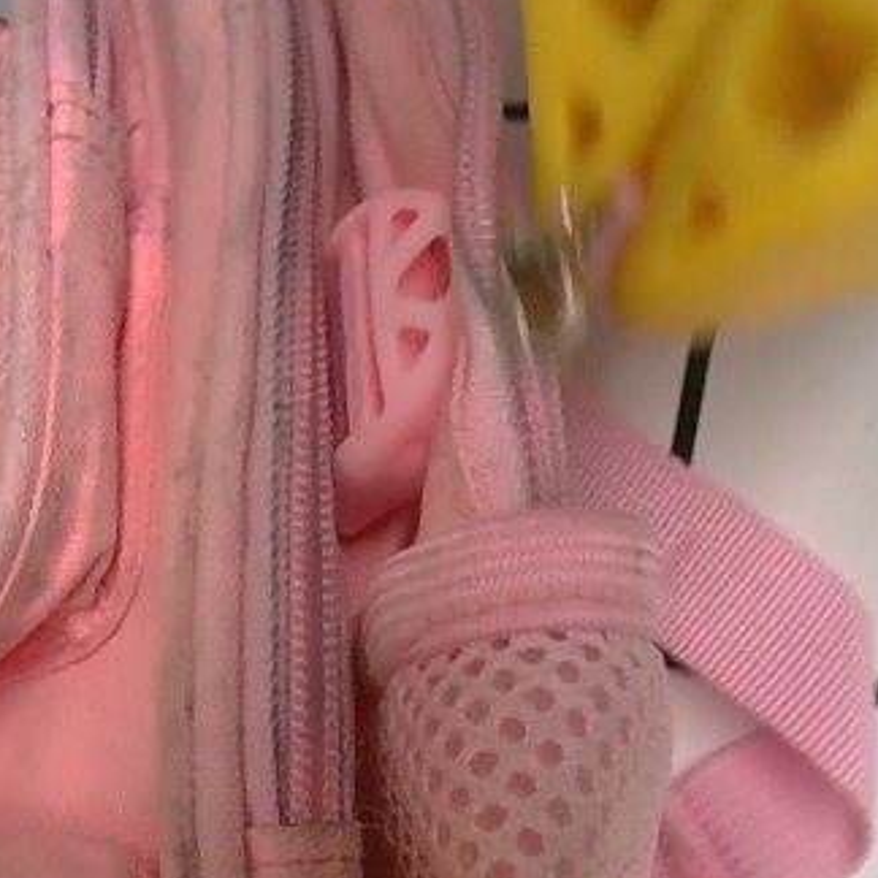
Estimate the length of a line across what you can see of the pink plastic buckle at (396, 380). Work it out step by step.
Real span ≈ 3.2 cm
Opposite edges: (394, 193), (398, 508)
Span in pixels = sqrt((398 - 394)^2 + (508 - 193)^2) = 315 px
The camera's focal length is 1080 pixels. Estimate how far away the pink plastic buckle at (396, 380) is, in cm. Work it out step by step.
Distance = focal length * real span / span in pixels = 1080 * 3.2 / 315 = 11.0 cm
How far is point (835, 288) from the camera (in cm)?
9.2
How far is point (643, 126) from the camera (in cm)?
9.3
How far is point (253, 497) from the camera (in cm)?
10.7
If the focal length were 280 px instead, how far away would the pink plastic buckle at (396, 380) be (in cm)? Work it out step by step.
Distance = focal length * real span / span in pixels = 280 * 3.2 / 315 = 2.8 cm
